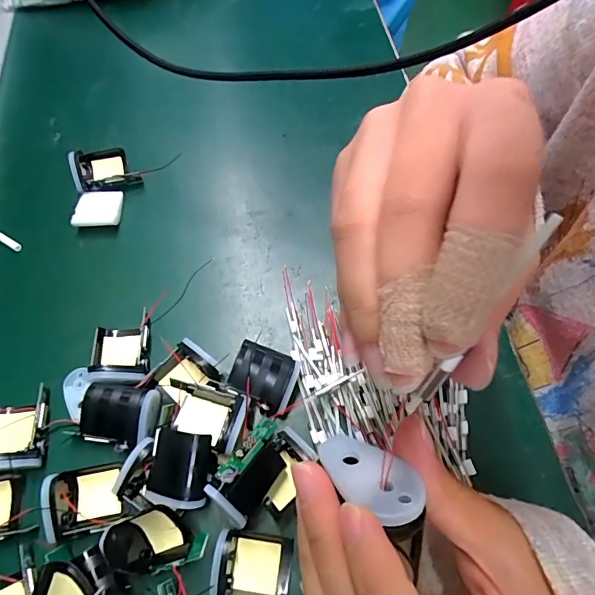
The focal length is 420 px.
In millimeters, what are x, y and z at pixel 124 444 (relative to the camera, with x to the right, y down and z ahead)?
(-106, 90, 258)

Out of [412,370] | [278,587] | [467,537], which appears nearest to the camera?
[412,370]

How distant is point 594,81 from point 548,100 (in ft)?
0.094

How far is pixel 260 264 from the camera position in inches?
12.88

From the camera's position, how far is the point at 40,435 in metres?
0.267

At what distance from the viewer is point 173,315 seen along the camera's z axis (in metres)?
0.309

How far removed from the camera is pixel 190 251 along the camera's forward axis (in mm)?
334

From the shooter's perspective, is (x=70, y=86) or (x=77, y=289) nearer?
(x=77, y=289)

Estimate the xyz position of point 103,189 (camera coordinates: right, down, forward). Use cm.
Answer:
(-16.1, -8.9, 35.0)

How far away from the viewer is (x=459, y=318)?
0.094 m

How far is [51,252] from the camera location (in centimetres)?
32.7

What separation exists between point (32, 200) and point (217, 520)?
28.5cm

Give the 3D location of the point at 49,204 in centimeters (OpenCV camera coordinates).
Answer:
(-19.9, -7.5, 33.9)

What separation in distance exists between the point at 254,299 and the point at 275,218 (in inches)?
2.94

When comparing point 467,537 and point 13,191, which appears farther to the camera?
point 13,191

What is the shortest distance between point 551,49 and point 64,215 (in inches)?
13.60

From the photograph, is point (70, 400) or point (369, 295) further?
point (70, 400)

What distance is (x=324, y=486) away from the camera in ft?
0.399

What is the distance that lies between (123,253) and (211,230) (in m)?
0.070

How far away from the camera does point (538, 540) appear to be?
13.0cm

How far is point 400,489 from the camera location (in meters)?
0.120

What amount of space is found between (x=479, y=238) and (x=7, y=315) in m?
0.332

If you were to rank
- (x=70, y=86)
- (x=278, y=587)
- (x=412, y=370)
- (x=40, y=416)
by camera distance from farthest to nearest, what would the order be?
1. (x=70, y=86)
2. (x=40, y=416)
3. (x=278, y=587)
4. (x=412, y=370)
